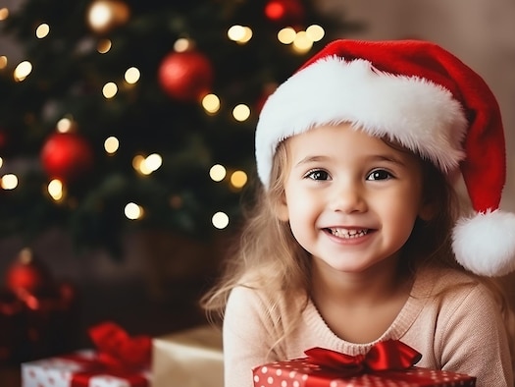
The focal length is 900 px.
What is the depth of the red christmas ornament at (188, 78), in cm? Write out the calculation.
Opposite edges: (157, 74), (213, 74)
Real size ≈ 13.4 cm
Apparent size = 213 − 157 = 56 px
Distance = focal length × real size / apparent size = 900 × 13.4 / 56 = 215.4 cm
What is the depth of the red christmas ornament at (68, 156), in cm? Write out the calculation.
Opposite edges: (40, 156), (91, 156)
Real size ≈ 12.2 cm
Apparent size = 91 − 40 = 51 px
Distance = focal length × real size / apparent size = 900 × 12.2 / 51 = 215.3 cm
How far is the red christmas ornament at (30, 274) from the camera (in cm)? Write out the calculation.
Opposite edges: (28, 247), (28, 292)
Real size ≈ 11.4 cm
Apparent size = 292 − 247 = 45 px
Distance = focal length × real size / apparent size = 900 × 11.4 / 45 = 228.0 cm
